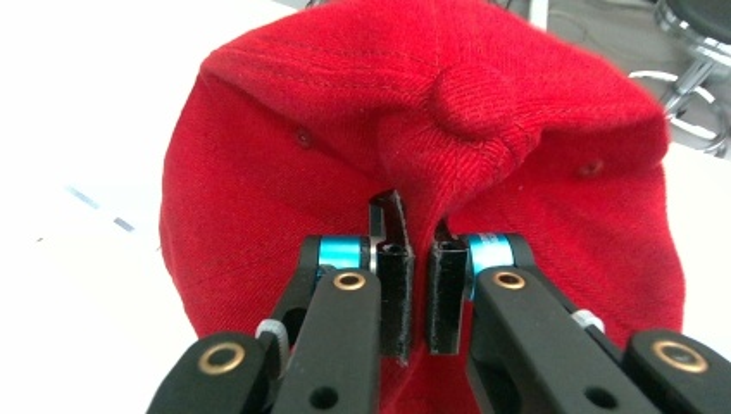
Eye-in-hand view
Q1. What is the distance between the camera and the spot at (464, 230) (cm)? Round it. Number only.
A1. 10

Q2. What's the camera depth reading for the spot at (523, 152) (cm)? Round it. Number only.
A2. 9

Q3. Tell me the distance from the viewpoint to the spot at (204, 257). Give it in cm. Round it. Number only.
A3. 12

